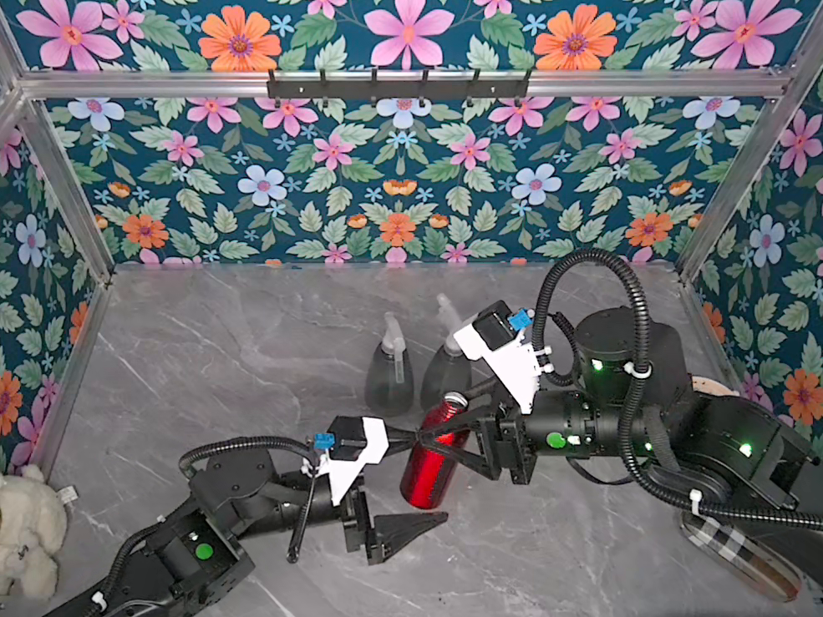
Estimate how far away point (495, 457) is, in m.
0.523
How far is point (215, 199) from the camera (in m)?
1.143
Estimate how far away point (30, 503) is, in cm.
84.5
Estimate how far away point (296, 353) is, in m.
1.112
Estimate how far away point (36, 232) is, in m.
1.047
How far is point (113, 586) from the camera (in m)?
0.514
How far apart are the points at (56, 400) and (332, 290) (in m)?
0.540
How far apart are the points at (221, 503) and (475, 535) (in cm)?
50.3
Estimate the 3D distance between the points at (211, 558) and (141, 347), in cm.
63.6
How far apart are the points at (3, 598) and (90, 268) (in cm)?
62.6
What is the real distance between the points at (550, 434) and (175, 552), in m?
0.348
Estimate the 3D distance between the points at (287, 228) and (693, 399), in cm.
86.3
